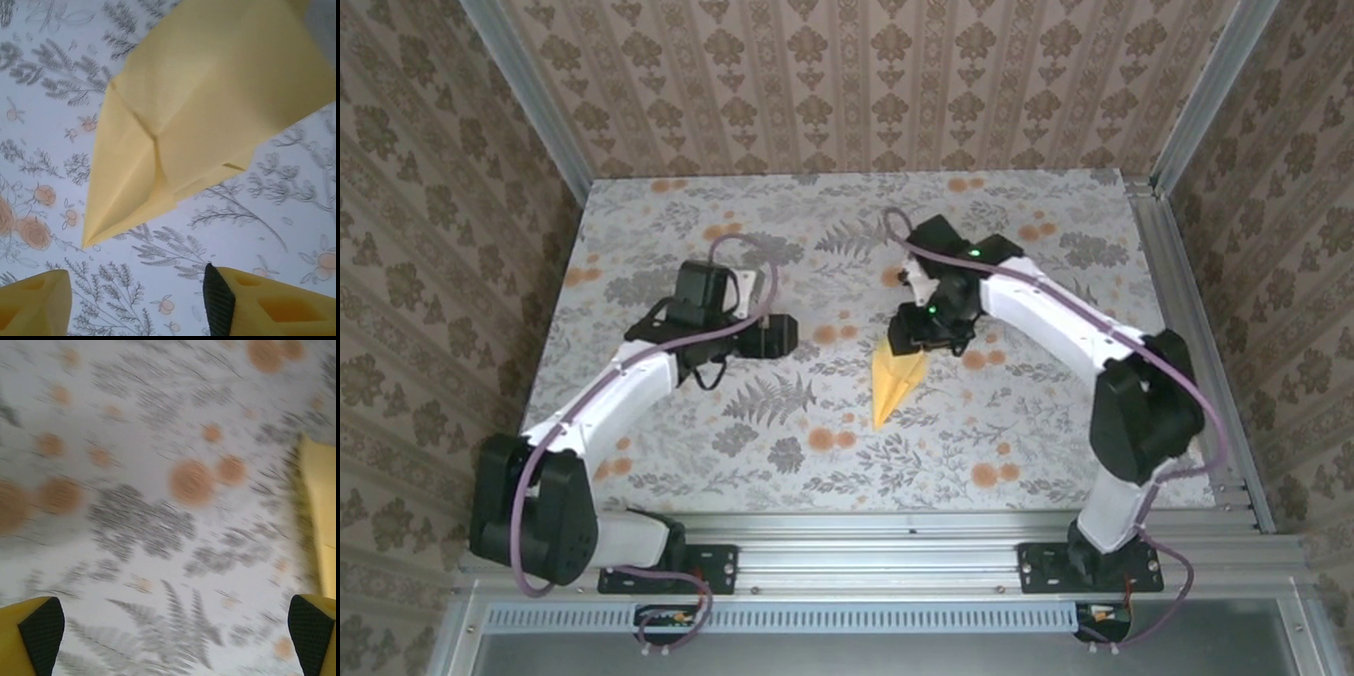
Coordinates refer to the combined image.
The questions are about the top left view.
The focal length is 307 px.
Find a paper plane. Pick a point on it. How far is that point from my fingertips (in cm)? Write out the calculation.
Where the fingertips would meet: pixel (140, 282), depth ≈ 9.3 cm
Paper plane: pixel (212, 96), depth ≈ 16.1 cm
Ahead = object depth − fingertip depth = 16.1 − 9.3 = 6.8 cm
Right of the fingertips ≈ 3.9 cm
Down from the fingertips ≈ -7.2 cm
Distance = √(ahead² + right² + down²) = √(6.8² + 3.9² + (-7.2)²) = 10.6 cm
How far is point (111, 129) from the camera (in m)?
0.188
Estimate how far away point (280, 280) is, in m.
0.199
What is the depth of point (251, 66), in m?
0.150
